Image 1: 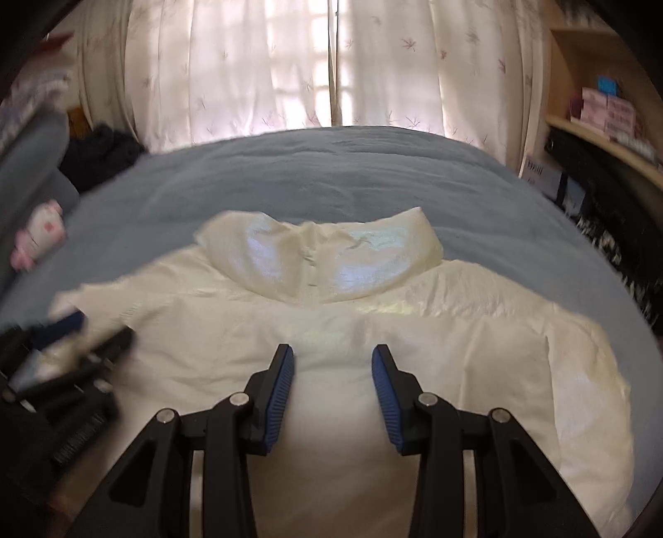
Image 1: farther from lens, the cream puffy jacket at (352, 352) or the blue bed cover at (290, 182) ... blue bed cover
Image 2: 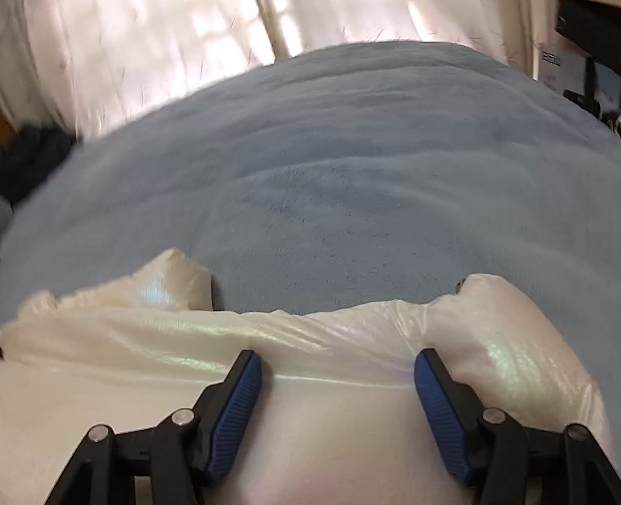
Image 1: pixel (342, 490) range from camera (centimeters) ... 7.9
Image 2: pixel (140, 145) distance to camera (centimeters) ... 53.1
